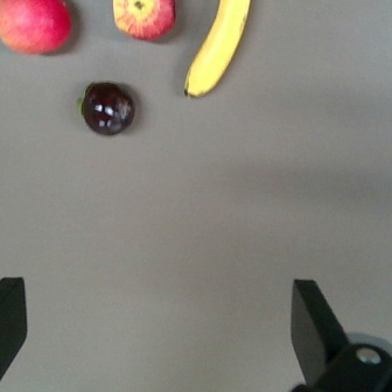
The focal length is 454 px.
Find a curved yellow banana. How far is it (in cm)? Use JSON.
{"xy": [221, 5], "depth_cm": 48.1}
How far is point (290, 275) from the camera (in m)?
0.574
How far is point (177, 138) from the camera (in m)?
0.548
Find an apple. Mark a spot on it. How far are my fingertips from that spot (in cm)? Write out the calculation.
Where the fingertips would meet: pixel (158, 303), depth ≈ 16.4 cm
Apple: pixel (144, 6), depth ≈ 45.9 cm
Ahead = object depth - fingertip depth = 45.9 - 16.4 = 29.5 cm
Right of the fingertips ≈ -3.2 cm
Down from the fingertips ≈ -19.0 cm
Straight-line distance = √(ahead² + right² + down²) = √(29.5² + (-3.2)² + (-19.0)²) = 35.2 cm
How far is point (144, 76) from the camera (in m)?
0.536
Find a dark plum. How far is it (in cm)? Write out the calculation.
Position in the image: (107, 107)
Edges: (81, 109), (134, 109)
Apparent size = 134 - 81 = 53 px
True size ≈ 5.9 cm
Distance = focal length × true size / apparent size = 454 × 5.9 / 53 = 50.5 cm
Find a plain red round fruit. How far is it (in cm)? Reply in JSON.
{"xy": [33, 19], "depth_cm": 46.2}
